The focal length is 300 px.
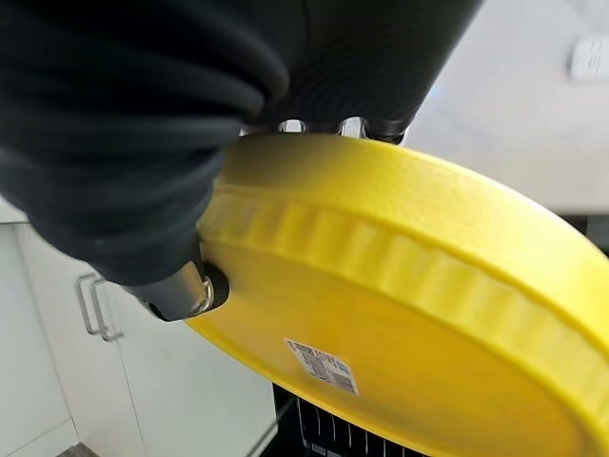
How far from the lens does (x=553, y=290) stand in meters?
0.064

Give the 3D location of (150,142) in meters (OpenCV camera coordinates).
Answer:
(-0.022, -0.016, 0.048)

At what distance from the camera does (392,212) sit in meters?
0.067

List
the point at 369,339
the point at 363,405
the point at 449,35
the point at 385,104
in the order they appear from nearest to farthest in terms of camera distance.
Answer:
the point at 449,35 < the point at 385,104 < the point at 369,339 < the point at 363,405

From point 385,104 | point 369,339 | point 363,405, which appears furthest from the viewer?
point 363,405

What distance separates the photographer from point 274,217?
0.075 metres

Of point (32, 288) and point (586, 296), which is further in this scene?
point (32, 288)

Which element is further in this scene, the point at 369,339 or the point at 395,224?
the point at 369,339

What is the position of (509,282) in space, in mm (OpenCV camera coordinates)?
(47, 8, 64)

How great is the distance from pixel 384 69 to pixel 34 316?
1.031 metres

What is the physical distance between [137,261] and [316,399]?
199mm

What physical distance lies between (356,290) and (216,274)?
5.7 centimetres

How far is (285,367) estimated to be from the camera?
0.673 feet

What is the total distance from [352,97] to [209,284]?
0.074m

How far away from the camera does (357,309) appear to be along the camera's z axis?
9.3cm

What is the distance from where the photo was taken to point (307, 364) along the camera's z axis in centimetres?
17.3

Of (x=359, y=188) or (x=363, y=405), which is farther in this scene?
(x=363, y=405)

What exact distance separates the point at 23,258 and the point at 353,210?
0.962m

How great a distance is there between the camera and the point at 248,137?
90 millimetres

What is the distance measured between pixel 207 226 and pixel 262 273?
2.3cm

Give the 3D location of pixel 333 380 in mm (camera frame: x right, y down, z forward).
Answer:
(27, 83, 181)

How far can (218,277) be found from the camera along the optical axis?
111 millimetres

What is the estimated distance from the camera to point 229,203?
0.266 feet
